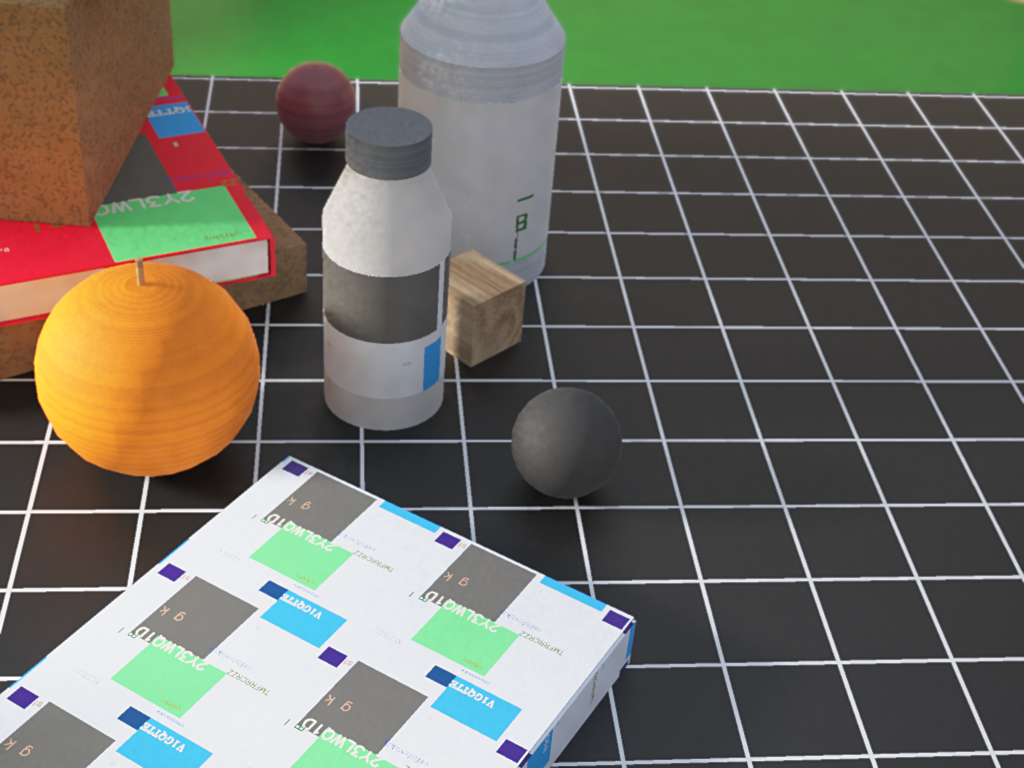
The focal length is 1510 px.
the ball near (315, 102) camera depth: 72.4 cm
viewer distance to the block near (482, 308): 59.5 cm
the bottle near (386, 275) or the point at (546, 337) farther away: the point at (546, 337)
camera proximity the point at (313, 254) vs the point at (170, 681): the point at (170, 681)
